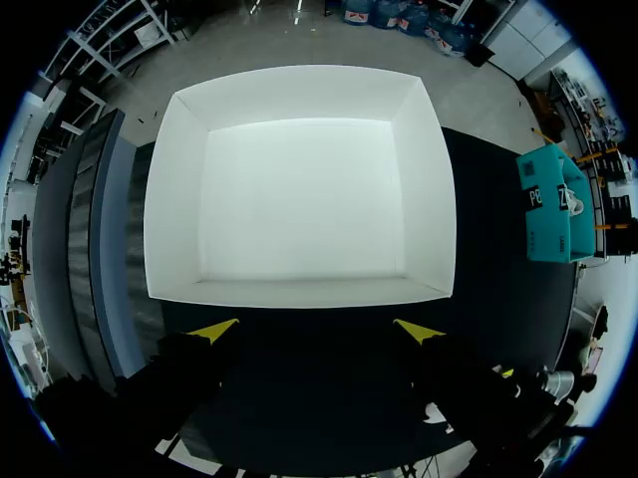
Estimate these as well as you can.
Q: The surface at column 141, row 220 is how far from the camera?
A: around 0.344 metres
Q: Is the surface at column 376, row 262 farther from the camera than the surface at column 170, row 229? (yes/no)
A: yes
Q: Can you measure the surface at column 376, row 262 to the white box at column 300, row 291?
A: around 0.145 metres
Q: From this vantage point, how far off is the white box at column 300, row 291?
A: around 0.277 metres
